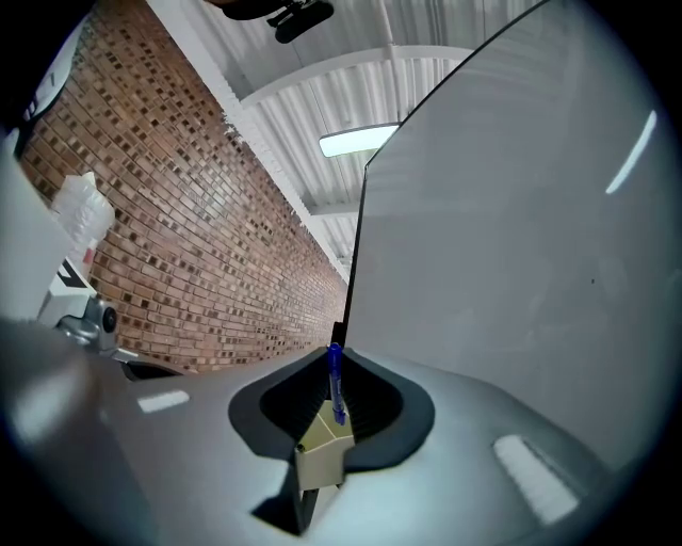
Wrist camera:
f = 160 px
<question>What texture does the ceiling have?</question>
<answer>The ceiling has a ridged, corrugated texture.</answer>
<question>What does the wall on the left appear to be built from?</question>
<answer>Bricks</answer>
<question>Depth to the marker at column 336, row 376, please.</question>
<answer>9.8 centimetres.</answer>
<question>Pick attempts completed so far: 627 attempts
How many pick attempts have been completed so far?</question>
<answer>So far, 627 pick attempts have been completed.</answer>
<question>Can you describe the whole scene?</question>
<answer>A wide-angle view shows a room with a wall on the left, a pale ceiling with a lit lamp, and a large smooth grey-white surface on the right. At the bottom, a dark gripper is near a slim blue pen-like object and a small beige container. A crumpled, whitish plastic-looking item and some equipment are at the left.</answer>
